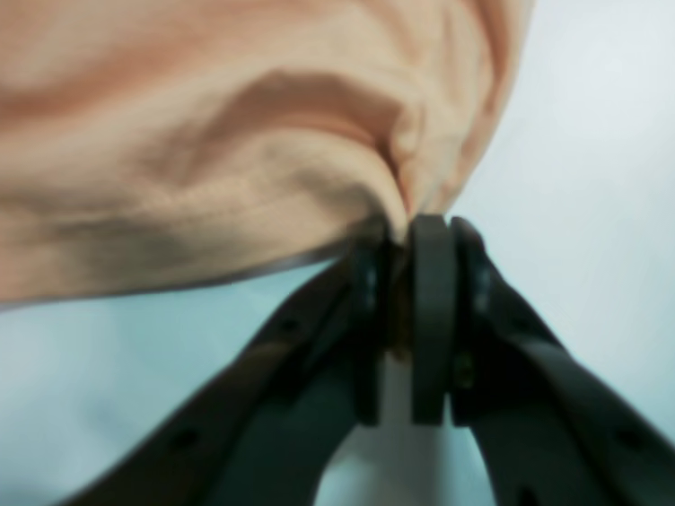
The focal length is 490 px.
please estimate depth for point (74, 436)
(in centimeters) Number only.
12.1

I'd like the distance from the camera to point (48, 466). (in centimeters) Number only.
12.1

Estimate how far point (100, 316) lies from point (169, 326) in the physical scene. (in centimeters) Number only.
1.6

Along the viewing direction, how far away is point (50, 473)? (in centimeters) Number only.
12.1

